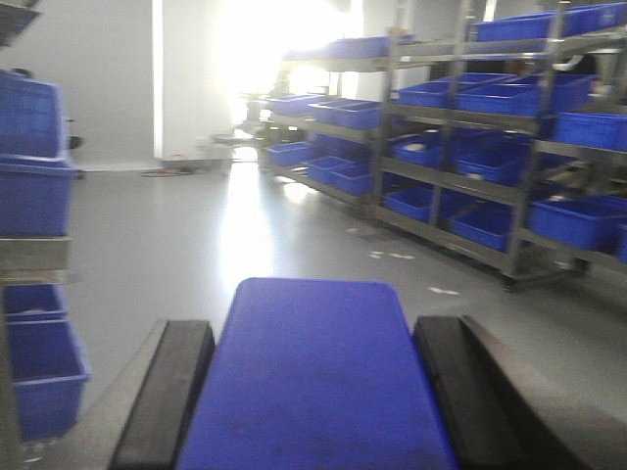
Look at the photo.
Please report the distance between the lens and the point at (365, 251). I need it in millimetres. ~3249mm
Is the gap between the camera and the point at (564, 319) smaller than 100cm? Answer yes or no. no
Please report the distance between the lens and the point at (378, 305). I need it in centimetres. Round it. ~12cm
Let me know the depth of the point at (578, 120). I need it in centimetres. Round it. ~231cm
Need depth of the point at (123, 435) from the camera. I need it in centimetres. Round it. ~8cm
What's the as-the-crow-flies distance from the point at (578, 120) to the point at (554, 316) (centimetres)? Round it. ~101cm
